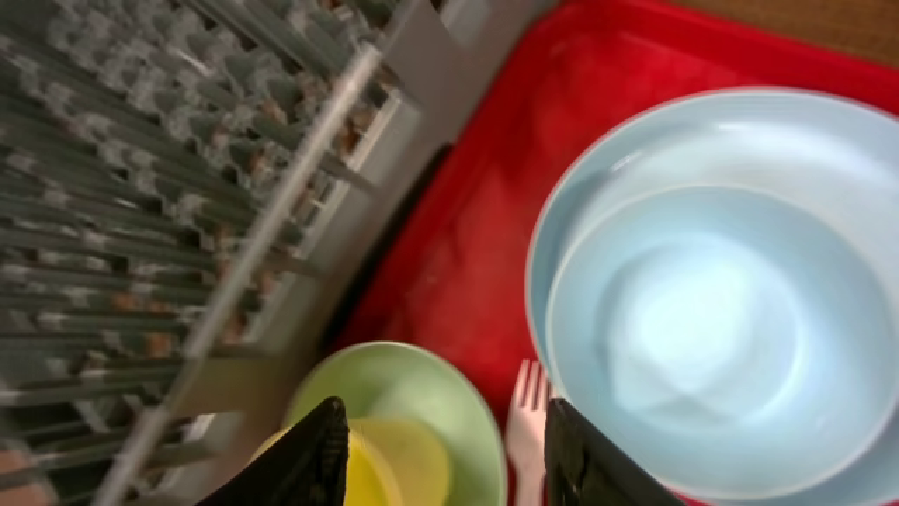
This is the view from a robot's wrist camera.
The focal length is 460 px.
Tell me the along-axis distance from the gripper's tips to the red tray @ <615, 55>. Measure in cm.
About 20.8cm.
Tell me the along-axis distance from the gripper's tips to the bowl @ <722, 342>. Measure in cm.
About 10.4cm.
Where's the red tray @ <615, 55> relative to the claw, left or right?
Right.
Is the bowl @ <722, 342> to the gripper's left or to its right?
Right.
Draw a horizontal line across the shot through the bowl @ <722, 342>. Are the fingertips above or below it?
Below.
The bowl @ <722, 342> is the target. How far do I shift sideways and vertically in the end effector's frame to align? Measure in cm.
12.9cm right, then 5.5cm down.
